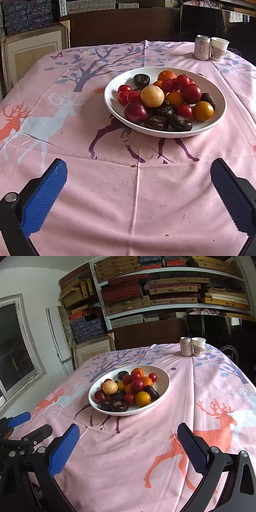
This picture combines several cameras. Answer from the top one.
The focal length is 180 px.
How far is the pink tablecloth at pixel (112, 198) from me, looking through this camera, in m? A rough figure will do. 0.21 m
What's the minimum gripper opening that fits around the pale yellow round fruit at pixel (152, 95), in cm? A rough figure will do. 4 cm
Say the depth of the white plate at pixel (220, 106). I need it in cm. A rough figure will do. 34 cm
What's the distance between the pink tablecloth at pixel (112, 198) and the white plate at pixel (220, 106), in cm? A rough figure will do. 27 cm
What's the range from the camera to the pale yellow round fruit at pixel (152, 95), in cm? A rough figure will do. 30 cm
